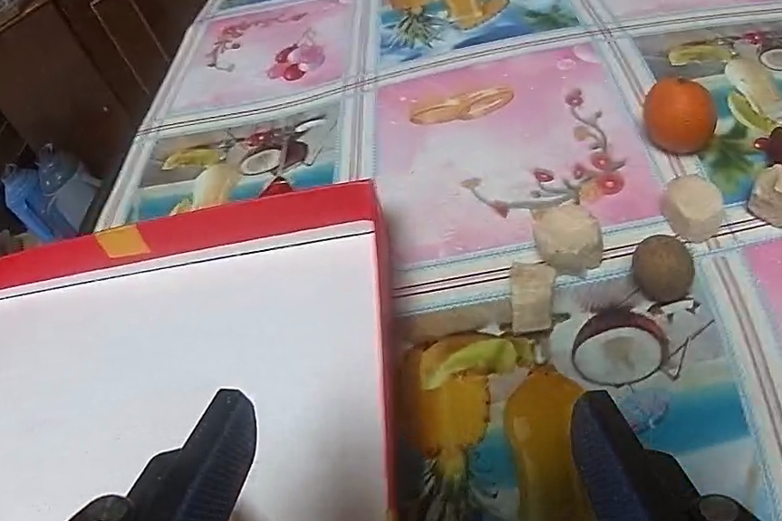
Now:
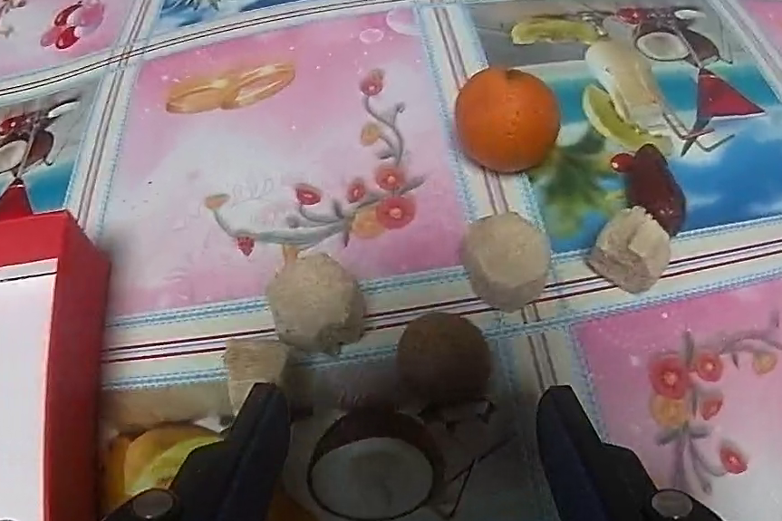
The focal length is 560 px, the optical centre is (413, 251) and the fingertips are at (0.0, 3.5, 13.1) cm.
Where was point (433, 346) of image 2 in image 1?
[661, 258]
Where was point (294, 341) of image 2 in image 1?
[560, 262]
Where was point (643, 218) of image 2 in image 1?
out of view
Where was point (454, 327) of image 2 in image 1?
[670, 244]
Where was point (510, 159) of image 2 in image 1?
[687, 142]
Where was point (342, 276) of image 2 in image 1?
[590, 217]
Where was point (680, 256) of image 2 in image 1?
out of view
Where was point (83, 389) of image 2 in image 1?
[388, 315]
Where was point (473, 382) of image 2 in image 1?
[684, 286]
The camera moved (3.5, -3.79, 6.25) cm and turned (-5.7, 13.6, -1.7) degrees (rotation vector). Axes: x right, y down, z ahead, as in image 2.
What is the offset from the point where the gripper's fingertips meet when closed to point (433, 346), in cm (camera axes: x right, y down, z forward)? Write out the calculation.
Same point in image 1: (661, 258)
Lens distortion: large, but it mostly cancels out here
Corrected for the turn = (661, 258) rotated by (5.7, -13.6, 1.7) degrees = (516, 208)
Parallax in y = 208 - 346 = -138 px
Pixels from centre = 208 - 251 = -43 px
Depth = (focal length * move down - pixels from centre * move ahead) / parallax = (560 * (-3.79) - (-43) * 6.25) / (-138) = (-2122.4 - (-268.75)) / (-138) = -1853.65 / (-138) = 13.4 cm
Right of the camera = (x - centre x) * depth / focal length = (433 - 413) * 13.4 / 560 = 0.5 cm
Down from the camera = (y - centre y) * depth / focal length = (346 - 251) * 13.4 / 560 = 2.3 cm
Offset = (right, down, depth) - fingertips = (0.5, 2.3, 13.4) - (0.0, 3.5, 13.1) = (0.5, -1.2, 0.3) cm
If I closed now, would that point be between the fingertips? maybe
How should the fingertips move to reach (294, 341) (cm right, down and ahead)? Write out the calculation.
Same point in image 1: (560, 262)
Lens distortion: small
Corrected for the turn = (560, 262) rotated by (5.7, -13.6, 1.7) degrees = (424, 209)
Parallax in y = 209 - 341 = -132 px
Pixels from centre = 209 - 251 = -42 px
Depth = (focal length * move down - pixels from centre * move ahead) / parallax = (560 * (-3.79) - (-42) * 6.25) / (-132) = (-2122.4 - (-262.5)) / (-132) = -1859.9 / (-132) = 14.1 cm
Right of the camera = (x - centre x) * depth / focal length = (294 - 413) * 14.1 / 560 = -3.0 cm
Down from the camera = (y - centre y) * depth / focal length = (341 - 251) * 14.1 / 560 = 2.3 cm
Offset = (right, down, depth) - fingertips = (-3.0, 2.3, 14.1) - (0.0, 3.5, 13.1) = (-3.0, -1.2, 1.0) cm
If I closed now, would that point be between the fingertips? maybe
